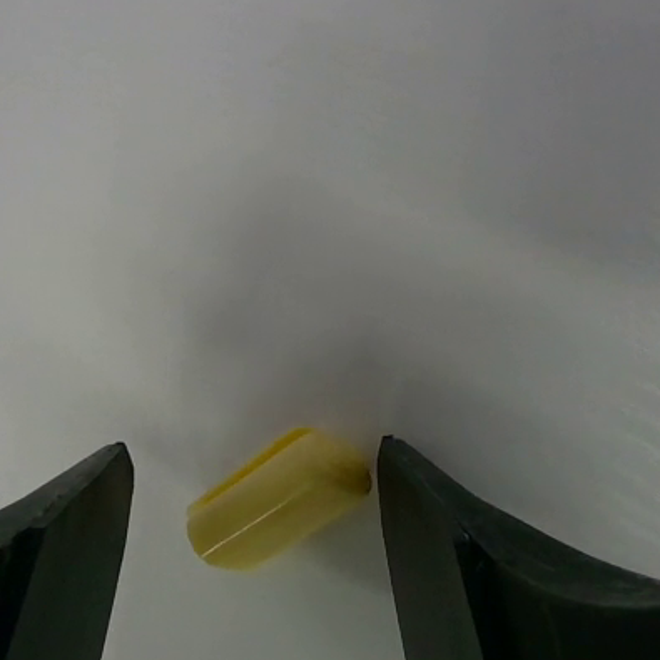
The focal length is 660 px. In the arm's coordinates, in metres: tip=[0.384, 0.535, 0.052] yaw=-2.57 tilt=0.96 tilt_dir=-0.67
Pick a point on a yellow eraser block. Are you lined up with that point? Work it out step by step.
Yellow eraser block: at (309, 477)
Where the gripper would land if lowered vertically: (263, 452)
Gap right in the image: about 0.013 m
Gap up in the image: about -0.005 m
Image right, in the arm's axes = (cos(yaw), sin(yaw)) = (cos(-2.57), sin(-2.57)) = (-0.841, -0.541)
Image up, in the arm's axes = (-sin(yaw), cos(yaw)) = (0.541, -0.841)
Move = gap right * image right + gap up * image up = 0.013 * (-0.841, -0.541) + (-0.005) * (0.541, -0.841) = (-0.014, -0.003) m
Goal = tip + move = (0.384, 0.535) + (-0.014, -0.003) = (0.370, 0.532) m
Length of the move = sqrt((-0.014)^2 + (-0.003)^2) = 0.014 m
Lined up (within 0.02 m)? 0.014 < 0.02, so yes
